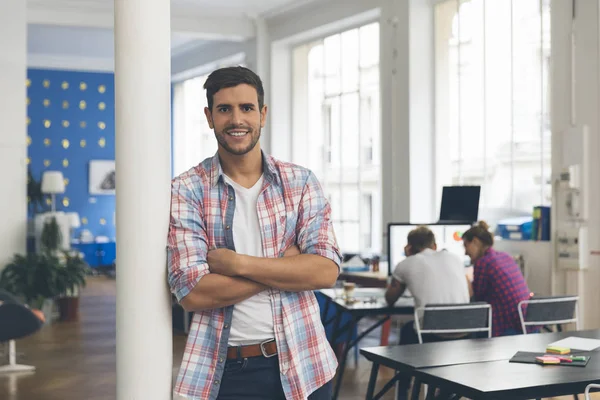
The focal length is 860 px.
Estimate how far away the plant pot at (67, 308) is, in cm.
1108.6
